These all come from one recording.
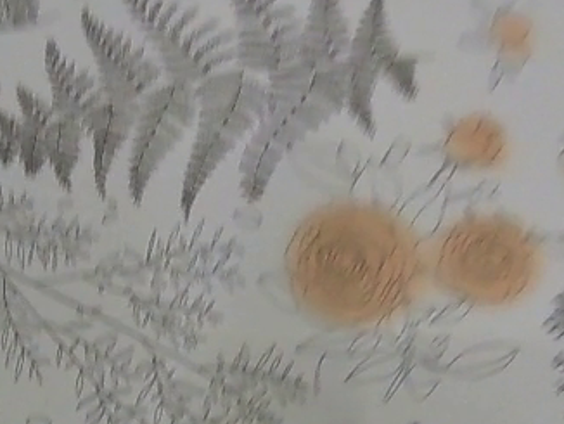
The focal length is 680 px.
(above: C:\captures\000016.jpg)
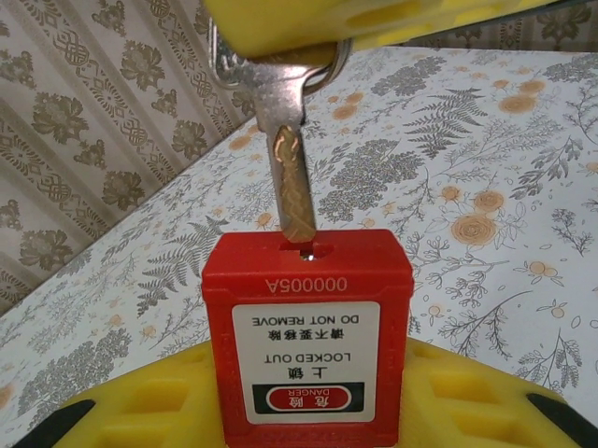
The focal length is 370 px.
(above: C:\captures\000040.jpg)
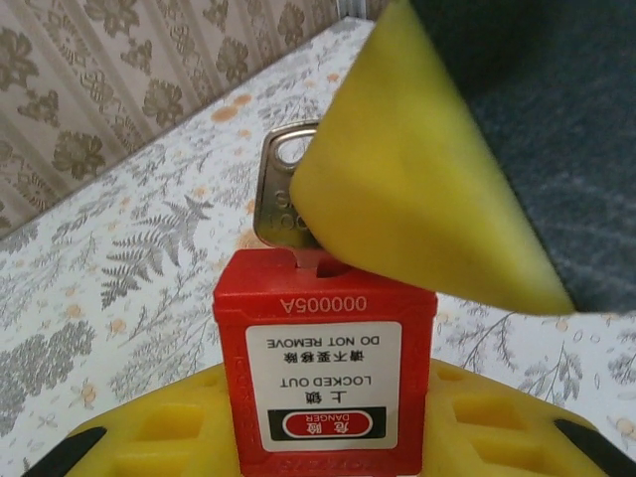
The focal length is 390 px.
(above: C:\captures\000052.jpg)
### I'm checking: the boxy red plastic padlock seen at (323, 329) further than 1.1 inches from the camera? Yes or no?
yes

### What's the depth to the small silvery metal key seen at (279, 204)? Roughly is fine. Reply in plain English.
The distance from the camera to the small silvery metal key seen at (279, 204) is 3 inches.

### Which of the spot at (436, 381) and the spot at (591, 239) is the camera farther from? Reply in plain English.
Comparing the spot at (591, 239) and the spot at (436, 381), the more distant object is the spot at (436, 381).

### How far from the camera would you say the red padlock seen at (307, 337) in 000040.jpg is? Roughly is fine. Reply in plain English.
Seen from the camera, the red padlock seen at (307, 337) in 000040.jpg lies at a depth of 3 inches.

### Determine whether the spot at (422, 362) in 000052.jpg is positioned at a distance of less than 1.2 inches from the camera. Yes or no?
no

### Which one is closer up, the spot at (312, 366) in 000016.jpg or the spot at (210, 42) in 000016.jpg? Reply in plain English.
Comparing how far the spot at (312, 366) in 000016.jpg and the spot at (210, 42) in 000016.jpg are from the camera, the nearer is the spot at (312, 366) in 000016.jpg.

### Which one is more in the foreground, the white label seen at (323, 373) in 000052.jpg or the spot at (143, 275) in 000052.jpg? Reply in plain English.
Depth-wise, of the white label seen at (323, 373) in 000052.jpg and the spot at (143, 275) in 000052.jpg, the nearer is the white label seen at (323, 373) in 000052.jpg.

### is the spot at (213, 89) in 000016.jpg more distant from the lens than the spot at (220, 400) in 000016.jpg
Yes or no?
yes

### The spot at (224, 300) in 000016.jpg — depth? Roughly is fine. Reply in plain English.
The distance between the lens and the spot at (224, 300) in 000016.jpg is 8 inches.

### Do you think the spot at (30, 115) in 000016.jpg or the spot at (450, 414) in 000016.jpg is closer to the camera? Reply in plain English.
Comparing how far the spot at (30, 115) in 000016.jpg and the spot at (450, 414) in 000016.jpg are from the camera, the nearer is the spot at (450, 414) in 000016.jpg.

